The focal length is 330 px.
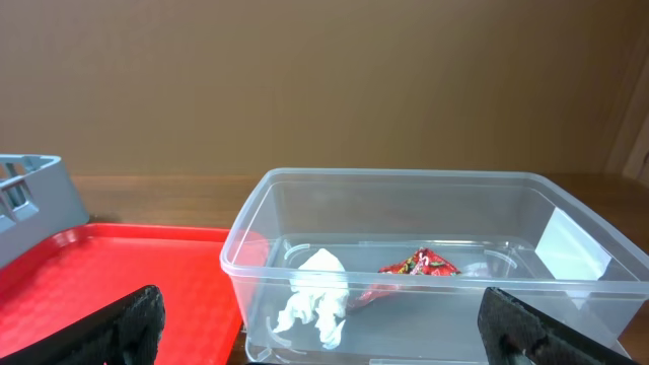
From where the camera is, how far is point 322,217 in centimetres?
40.9

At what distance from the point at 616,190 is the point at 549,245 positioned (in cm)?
36.1

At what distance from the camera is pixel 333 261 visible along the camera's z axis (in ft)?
1.076

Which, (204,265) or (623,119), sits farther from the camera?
(623,119)

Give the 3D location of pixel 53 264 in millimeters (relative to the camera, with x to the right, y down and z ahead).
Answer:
(-324, 100, 393)

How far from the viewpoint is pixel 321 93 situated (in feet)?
1.870

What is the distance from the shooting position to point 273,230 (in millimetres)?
405

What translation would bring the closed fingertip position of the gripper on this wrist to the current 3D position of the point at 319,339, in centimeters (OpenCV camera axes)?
(-0.1, 9.8, 18.0)

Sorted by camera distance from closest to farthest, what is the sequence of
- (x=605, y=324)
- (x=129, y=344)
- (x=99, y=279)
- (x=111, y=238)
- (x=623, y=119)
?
(x=129, y=344) → (x=605, y=324) → (x=99, y=279) → (x=111, y=238) → (x=623, y=119)

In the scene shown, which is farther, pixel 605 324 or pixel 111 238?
pixel 111 238

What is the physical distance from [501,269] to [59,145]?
76.8 centimetres

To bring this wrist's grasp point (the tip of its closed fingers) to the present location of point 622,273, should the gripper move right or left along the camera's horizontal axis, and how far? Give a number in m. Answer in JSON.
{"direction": "right", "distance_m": 0.235}

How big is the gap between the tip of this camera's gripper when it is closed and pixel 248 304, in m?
0.195

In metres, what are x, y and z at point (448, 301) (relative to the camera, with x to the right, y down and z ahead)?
(0.098, 0.092, 0.251)

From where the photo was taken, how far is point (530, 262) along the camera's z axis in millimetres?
370

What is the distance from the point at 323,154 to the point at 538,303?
43.4 cm

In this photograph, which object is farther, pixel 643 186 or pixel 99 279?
pixel 643 186

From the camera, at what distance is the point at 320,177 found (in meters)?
0.384

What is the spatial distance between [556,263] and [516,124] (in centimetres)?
33.7

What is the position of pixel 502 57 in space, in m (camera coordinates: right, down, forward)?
(0.298, -0.204, 0.538)

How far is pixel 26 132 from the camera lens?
61.4cm

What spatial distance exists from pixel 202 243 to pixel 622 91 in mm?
715

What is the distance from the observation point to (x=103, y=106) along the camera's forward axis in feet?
1.932

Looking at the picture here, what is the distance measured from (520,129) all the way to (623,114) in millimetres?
169

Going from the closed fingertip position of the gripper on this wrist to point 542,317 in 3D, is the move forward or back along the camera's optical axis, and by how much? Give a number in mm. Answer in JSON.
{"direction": "back", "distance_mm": 23}

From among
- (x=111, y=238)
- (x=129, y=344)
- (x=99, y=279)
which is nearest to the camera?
(x=129, y=344)

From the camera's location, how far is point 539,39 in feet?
1.719
